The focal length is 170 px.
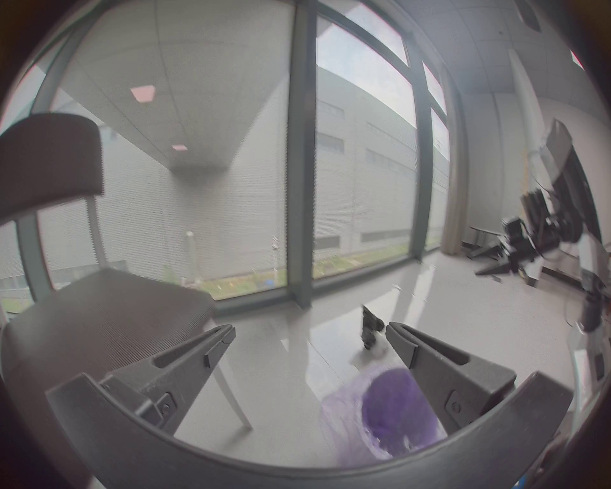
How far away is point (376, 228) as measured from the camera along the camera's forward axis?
122.3 centimetres

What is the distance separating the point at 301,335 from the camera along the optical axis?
2.192 ft

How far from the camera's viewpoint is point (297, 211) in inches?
29.77

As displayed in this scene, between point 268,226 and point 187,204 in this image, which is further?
point 268,226

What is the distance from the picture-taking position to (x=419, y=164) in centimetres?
132.3

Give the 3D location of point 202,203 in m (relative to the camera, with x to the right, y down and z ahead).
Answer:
(-0.451, -0.182, 0.636)

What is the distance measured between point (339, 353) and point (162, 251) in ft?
2.866

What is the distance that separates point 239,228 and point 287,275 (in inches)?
15.00

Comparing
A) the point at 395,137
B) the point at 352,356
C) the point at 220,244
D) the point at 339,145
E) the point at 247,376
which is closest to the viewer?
the point at 247,376

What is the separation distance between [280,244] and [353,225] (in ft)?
1.723

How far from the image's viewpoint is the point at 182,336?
134mm

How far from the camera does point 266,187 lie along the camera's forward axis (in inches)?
30.12

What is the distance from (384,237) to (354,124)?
2.972 ft

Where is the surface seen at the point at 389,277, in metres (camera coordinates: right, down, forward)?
(0.658, 0.256, 1.195)

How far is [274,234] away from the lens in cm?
84.5

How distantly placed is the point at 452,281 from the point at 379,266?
0.681m

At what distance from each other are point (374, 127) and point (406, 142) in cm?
45.4

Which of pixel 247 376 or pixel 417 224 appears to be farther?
pixel 417 224

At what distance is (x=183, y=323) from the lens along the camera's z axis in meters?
0.147

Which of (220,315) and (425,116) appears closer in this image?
(220,315)

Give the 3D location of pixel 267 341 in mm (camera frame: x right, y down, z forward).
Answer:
(-162, 408, 622)

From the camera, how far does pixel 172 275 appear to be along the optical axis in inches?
24.69

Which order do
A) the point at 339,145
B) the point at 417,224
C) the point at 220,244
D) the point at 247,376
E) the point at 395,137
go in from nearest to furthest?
the point at 247,376
the point at 220,244
the point at 339,145
the point at 395,137
the point at 417,224
